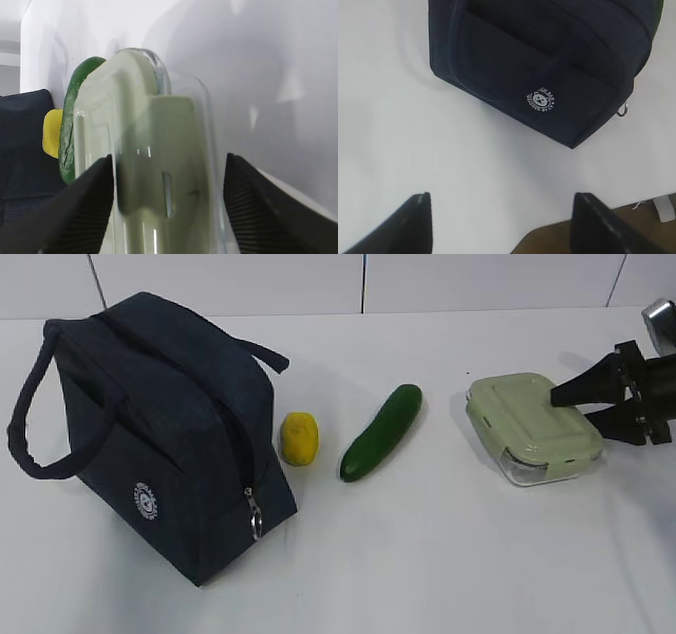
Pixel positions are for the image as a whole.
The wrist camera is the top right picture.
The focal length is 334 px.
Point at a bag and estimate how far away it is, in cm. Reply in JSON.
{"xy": [542, 52], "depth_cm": 34.0}
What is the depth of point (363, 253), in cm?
8.0
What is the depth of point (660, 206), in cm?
104.5
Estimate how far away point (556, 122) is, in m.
0.40
